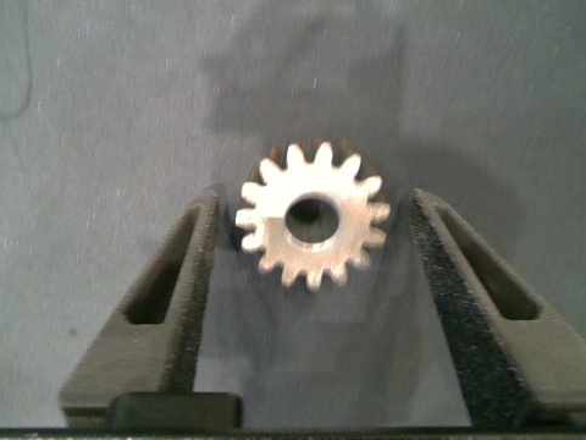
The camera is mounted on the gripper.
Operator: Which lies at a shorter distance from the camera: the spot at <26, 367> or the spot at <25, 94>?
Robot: the spot at <25, 94>
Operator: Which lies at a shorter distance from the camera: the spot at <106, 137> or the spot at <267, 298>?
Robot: the spot at <106, 137>
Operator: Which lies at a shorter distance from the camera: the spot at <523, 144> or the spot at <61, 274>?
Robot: the spot at <523, 144>
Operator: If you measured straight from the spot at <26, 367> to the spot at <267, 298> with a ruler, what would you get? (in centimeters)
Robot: approximately 11.1 centimetres
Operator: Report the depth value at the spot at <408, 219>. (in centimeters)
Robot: approximately 13.7 centimetres
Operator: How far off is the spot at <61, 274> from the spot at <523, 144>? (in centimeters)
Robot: approximately 16.9 centimetres
